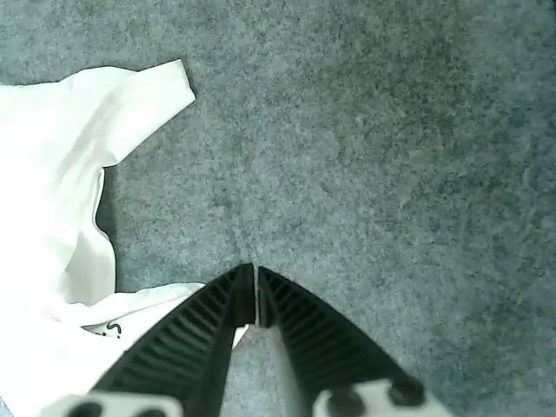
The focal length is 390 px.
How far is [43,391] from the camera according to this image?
25.4cm

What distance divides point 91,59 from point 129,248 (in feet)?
0.41

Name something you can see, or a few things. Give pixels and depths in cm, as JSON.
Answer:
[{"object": "loose white shirt", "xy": [61, 174], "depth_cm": 23.8}]

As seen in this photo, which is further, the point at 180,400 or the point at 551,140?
the point at 551,140

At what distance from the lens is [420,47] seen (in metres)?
0.23

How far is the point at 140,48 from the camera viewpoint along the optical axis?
24.7cm

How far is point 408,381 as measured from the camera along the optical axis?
0.08 meters

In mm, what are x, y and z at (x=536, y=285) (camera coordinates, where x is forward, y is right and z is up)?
(240, 158, -46)

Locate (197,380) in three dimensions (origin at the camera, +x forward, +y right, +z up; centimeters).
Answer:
(8.0, -1.6, -3.5)

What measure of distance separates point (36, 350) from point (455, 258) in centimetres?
26.8

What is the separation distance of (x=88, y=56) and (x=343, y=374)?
25.5cm

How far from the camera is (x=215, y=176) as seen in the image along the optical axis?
0.25 m

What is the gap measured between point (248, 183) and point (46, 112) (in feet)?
0.43

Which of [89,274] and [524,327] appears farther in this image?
[89,274]

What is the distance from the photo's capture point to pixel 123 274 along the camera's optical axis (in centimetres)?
27.1

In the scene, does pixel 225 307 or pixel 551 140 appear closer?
pixel 225 307

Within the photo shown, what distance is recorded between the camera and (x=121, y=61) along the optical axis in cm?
25.0

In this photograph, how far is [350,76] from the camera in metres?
0.23
